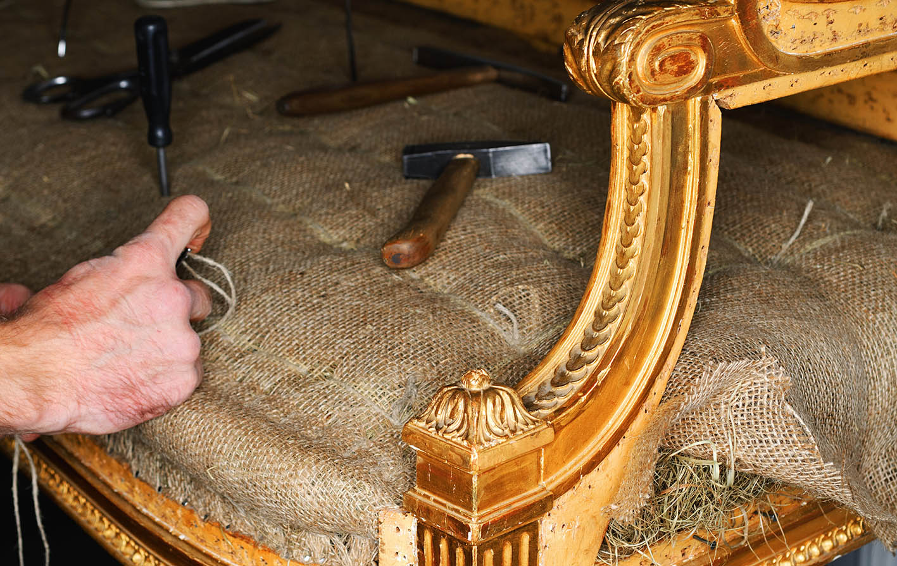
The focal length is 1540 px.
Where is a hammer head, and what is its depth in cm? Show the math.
Position in the image: (504, 71)
Opposite edges: (413, 51), (569, 90)
Span in the image = sqrt((569 - 413)^2 + (90 - 51)^2) = 161 px
True span: about 13.7 cm
Distance from the camera = focal length * true span / span in the image = 1540 * 13.7 / 161 = 131.0 cm
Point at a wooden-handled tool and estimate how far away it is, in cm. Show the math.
Position in the image: (423, 86)
Opposite edges: (277, 102), (565, 83)
Span in the image = sqrt((565 - 277)^2 + (102 - 83)^2) = 289 px
True span: about 24.1 cm
Distance from the camera = focal length * true span / span in the image = 1540 * 24.1 / 289 = 128.4 cm
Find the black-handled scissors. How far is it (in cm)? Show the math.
Position in the image: (127, 81)
Opposite edges: (29, 101), (278, 26)
Span in the image = sqrt((278 - 29)^2 + (101 - 26)^2) = 260 px
True span: about 22.3 cm
Distance from the camera = focal length * true span / span in the image = 1540 * 22.3 / 260 = 132.1 cm
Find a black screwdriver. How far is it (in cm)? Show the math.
Position in the image: (155, 86)
Opposite edges: (148, 16), (164, 195)
Span in the image = sqrt((164 - 148)^2 + (195 - 16)^2) = 180 px
True span: about 13.0 cm
Distance from the camera = focal length * true span / span in the image = 1540 * 13.0 / 180 = 111.2 cm
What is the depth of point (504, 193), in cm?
108.9
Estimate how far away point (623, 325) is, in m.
0.848
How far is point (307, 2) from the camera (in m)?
1.639
